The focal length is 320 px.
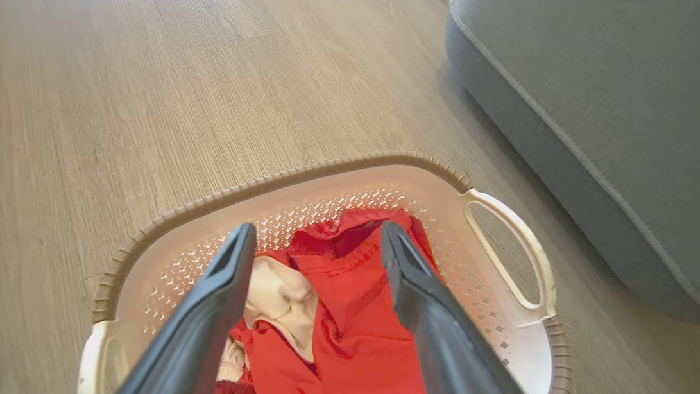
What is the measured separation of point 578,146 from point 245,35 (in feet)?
1.69

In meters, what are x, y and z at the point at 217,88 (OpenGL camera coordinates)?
(-0.197, 0.161, -0.451)

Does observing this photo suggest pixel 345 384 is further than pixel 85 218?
No

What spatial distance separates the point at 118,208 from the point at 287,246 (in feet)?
0.70

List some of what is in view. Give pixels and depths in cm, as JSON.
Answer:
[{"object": "basket", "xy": [305, 173], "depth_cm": 24.0}, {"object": "seat", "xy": [613, 100], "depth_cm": 34.4}, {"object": "clothing", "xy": [363, 343], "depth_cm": 26.6}]

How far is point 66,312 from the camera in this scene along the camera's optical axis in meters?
0.28

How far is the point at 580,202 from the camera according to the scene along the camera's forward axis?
1.404 feet

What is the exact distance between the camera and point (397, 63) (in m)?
0.58

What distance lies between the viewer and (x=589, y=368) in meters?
0.40

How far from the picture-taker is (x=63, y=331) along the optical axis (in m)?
0.28

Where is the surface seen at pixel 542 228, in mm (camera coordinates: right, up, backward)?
(286, -47, -483)

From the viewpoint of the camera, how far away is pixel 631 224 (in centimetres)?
37.5

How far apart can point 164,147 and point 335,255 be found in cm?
27.1

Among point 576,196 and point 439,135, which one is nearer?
point 576,196

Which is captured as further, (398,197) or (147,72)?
(147,72)

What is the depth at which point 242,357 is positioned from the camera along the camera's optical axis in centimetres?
24.6

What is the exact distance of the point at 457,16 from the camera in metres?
0.47

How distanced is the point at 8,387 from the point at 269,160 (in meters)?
0.34
